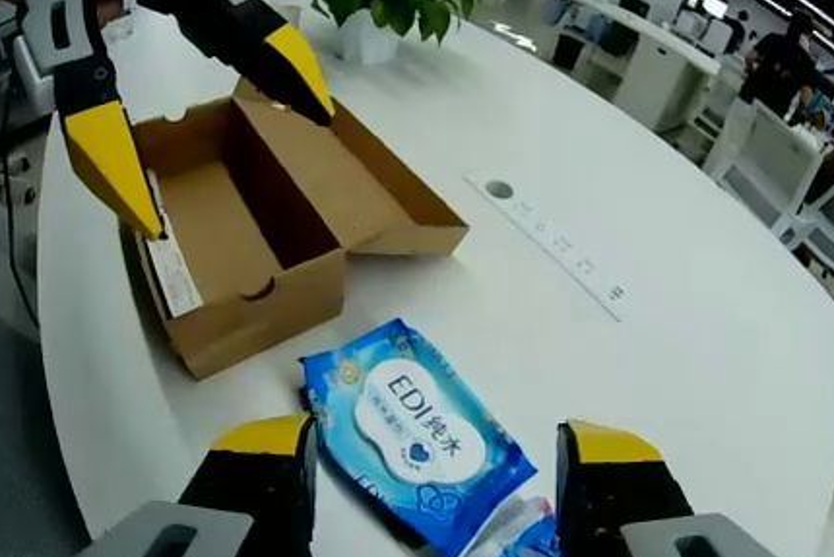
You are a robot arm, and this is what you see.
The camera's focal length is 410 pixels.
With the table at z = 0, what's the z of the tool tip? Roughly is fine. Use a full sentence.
To bring its tips level with the table, the hand must descend 0.20 m.
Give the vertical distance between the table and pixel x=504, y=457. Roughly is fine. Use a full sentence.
Pixel x=504, y=457 is 0.04 m above the table.
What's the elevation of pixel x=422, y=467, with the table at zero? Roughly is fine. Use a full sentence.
Pixel x=422, y=467 is 0.04 m above the table.
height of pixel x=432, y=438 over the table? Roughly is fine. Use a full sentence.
Measured up from the table, pixel x=432, y=438 is at 0.04 m.
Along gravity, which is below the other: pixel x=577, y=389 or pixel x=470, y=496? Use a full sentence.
Of pixel x=577, y=389 and pixel x=470, y=496, pixel x=577, y=389 is lower.
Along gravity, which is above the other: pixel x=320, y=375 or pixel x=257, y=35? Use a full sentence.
The one that's higher is pixel x=257, y=35.
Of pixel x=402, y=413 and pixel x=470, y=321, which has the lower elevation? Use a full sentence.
Of pixel x=402, y=413 and pixel x=470, y=321, pixel x=470, y=321 is lower.
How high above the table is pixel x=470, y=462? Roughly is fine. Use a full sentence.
Measured up from the table, pixel x=470, y=462 is at 0.04 m.
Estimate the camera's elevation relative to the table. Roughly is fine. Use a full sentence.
The lens's height over the table is 0.33 m.
